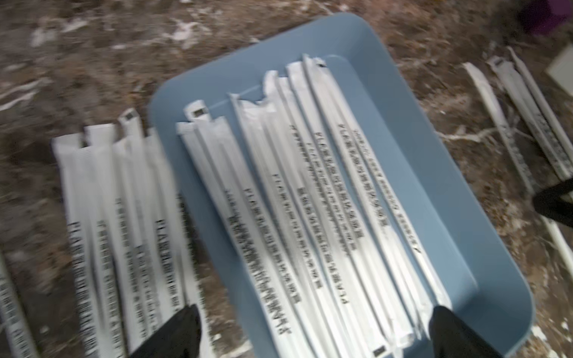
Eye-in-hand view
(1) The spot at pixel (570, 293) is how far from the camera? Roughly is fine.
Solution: ~8 inches
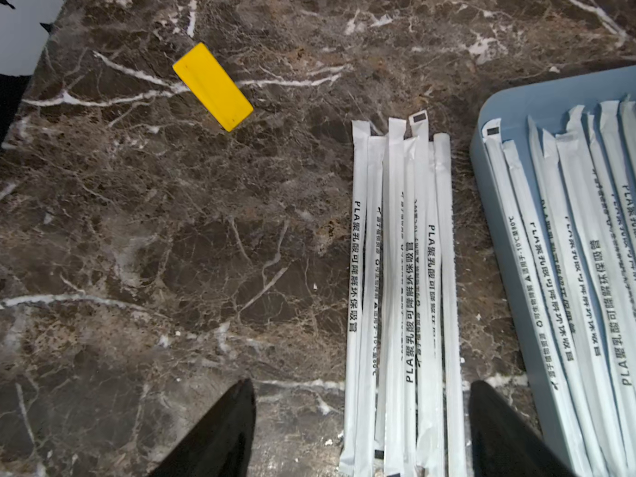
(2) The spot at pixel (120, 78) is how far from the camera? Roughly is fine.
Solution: ~12 inches
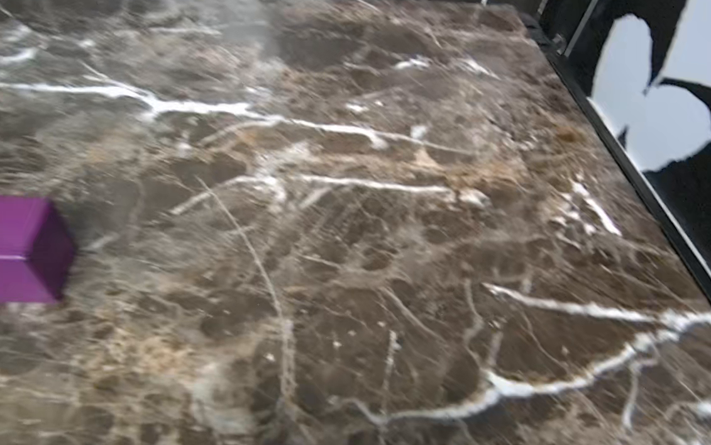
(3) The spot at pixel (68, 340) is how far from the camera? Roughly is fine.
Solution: ~6 inches
